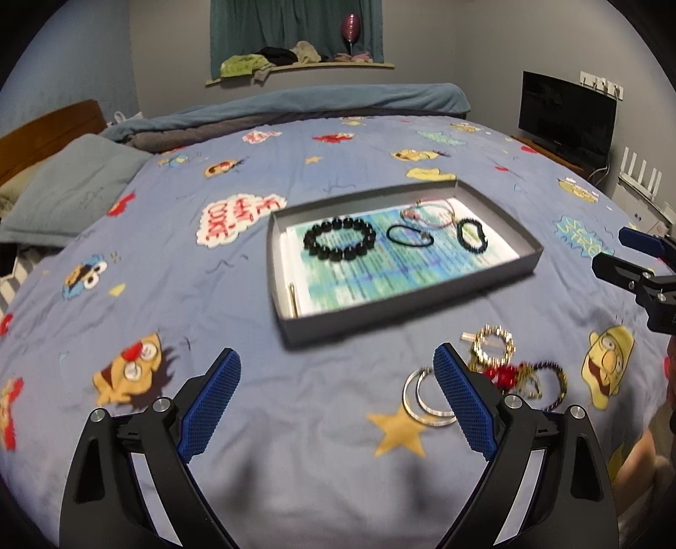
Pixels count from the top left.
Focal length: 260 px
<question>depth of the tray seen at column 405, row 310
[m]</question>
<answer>0.220m.</answer>
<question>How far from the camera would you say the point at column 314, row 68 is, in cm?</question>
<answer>163.9cm.</answer>
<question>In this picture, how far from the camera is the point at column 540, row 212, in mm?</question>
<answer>349mm.</answer>
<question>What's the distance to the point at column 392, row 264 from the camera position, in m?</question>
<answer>0.281m.</answer>
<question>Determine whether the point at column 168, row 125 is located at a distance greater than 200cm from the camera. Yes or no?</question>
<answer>No.</answer>
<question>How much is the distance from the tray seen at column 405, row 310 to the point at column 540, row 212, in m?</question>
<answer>0.360m.</answer>
